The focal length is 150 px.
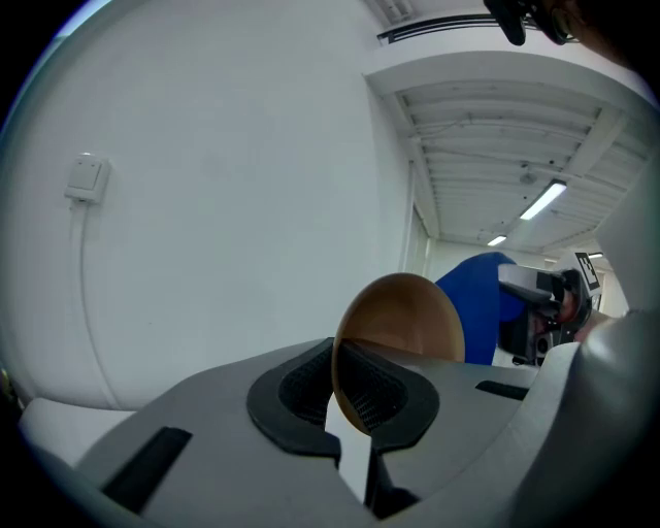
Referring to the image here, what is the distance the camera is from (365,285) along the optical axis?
988mm

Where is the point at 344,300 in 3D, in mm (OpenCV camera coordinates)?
(64, 201, 818)

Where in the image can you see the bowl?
(407, 323)

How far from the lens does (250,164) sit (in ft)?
1.143

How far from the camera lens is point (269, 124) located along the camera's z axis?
354mm

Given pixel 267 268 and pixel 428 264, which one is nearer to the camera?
pixel 267 268

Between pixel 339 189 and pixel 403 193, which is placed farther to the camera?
pixel 403 193

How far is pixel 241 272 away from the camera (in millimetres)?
388

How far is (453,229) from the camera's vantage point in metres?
3.856

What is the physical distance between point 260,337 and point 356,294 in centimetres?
59.2

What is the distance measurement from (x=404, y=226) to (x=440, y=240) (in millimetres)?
3831

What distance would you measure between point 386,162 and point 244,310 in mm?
1241

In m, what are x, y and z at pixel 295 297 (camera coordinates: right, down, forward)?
(-0.136, 0.125, 0.548)

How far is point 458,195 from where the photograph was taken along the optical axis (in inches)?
83.98

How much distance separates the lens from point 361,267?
90.9 centimetres

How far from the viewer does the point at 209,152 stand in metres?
0.264

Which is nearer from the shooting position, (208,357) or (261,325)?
(208,357)

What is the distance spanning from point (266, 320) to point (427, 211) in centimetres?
334.6
